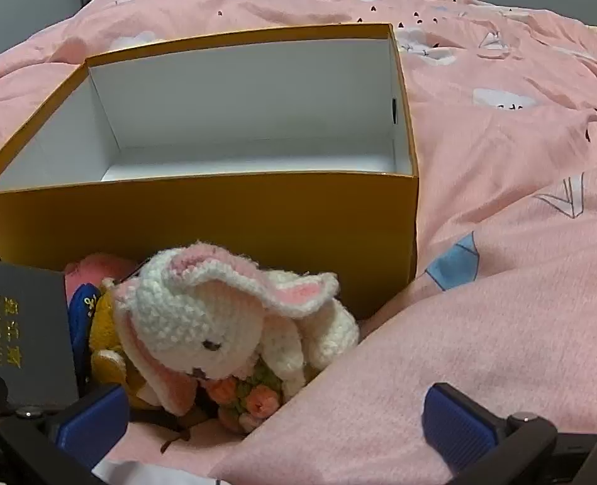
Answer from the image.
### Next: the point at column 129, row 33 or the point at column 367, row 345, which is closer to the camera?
point at column 367, row 345

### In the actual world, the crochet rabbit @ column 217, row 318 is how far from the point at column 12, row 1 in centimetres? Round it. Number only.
207

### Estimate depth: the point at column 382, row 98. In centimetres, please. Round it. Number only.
41

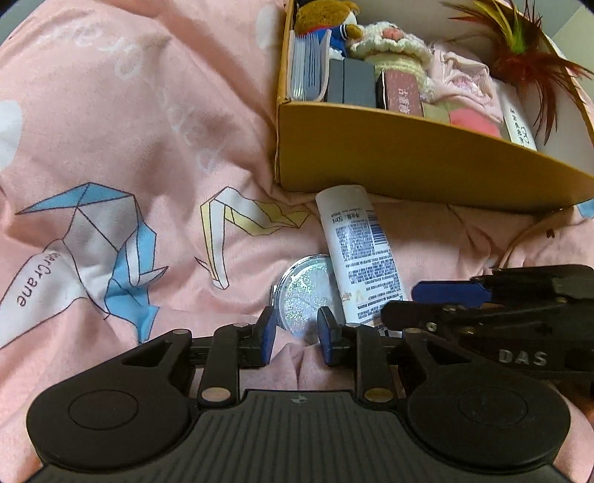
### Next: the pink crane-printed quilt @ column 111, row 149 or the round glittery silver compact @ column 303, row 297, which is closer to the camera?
pink crane-printed quilt

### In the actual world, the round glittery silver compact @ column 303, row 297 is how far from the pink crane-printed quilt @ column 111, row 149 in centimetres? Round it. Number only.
15

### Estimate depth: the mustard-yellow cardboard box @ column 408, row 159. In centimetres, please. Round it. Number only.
15

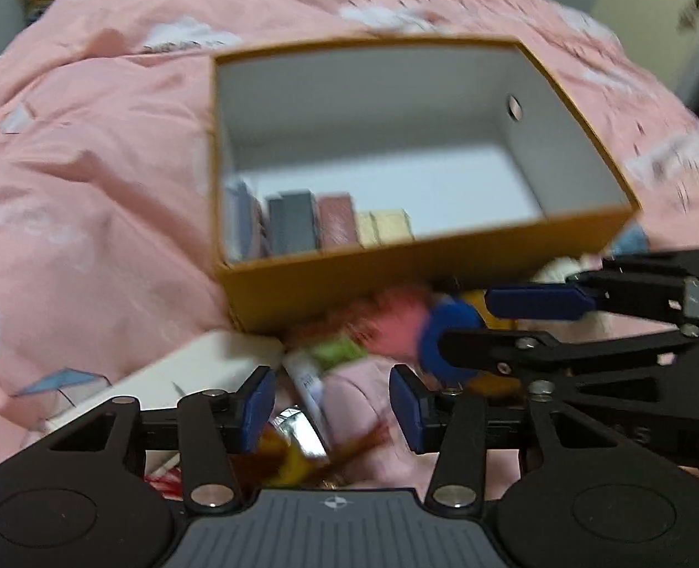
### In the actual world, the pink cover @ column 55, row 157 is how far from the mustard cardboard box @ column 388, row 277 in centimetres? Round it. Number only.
24

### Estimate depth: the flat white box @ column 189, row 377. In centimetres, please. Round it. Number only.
23

